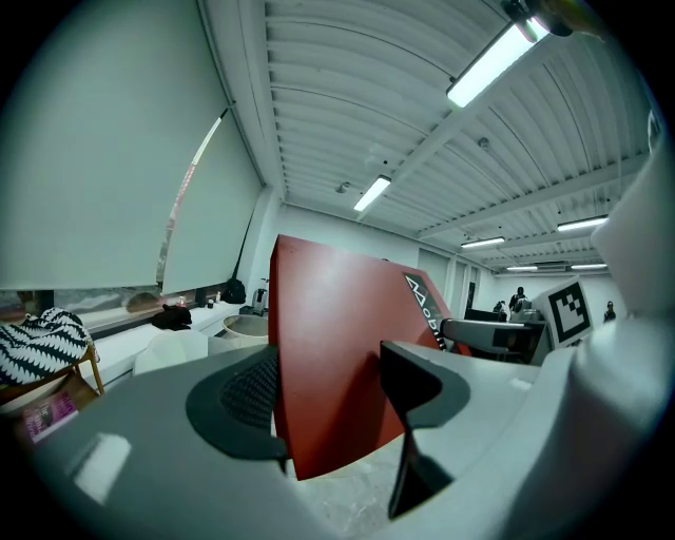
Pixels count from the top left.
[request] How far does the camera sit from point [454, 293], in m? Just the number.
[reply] 4.7
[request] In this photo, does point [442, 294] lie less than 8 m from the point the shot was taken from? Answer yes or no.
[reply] Yes.
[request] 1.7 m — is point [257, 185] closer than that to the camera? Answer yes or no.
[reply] No.
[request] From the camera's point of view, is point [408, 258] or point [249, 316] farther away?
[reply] point [408, 258]
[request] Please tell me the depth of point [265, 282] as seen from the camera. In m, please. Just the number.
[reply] 3.4
